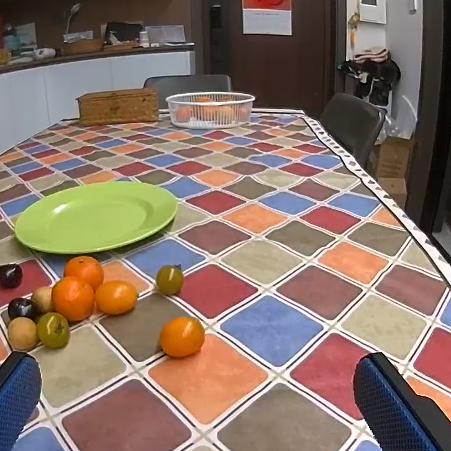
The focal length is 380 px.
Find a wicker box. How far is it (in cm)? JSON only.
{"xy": [113, 105], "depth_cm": 111.9}
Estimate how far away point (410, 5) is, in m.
1.581
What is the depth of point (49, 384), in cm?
26.0
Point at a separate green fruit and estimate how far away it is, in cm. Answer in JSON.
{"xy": [54, 329], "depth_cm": 28.8}
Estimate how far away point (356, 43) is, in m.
2.063
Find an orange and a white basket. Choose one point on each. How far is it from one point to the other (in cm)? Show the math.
Orange: pixel (72, 296), depth ≈ 31.2 cm
White basket: pixel (192, 110), depth ≈ 100.6 cm
Offset in the image plane ≈ 41.2 cm
Depth offset = 100.6 − 31.2 = 69.4 cm
Straight-line distance = √(offset in the image plane² + depth offset²) = √(41.2² + 69.4²) = 80.7 cm
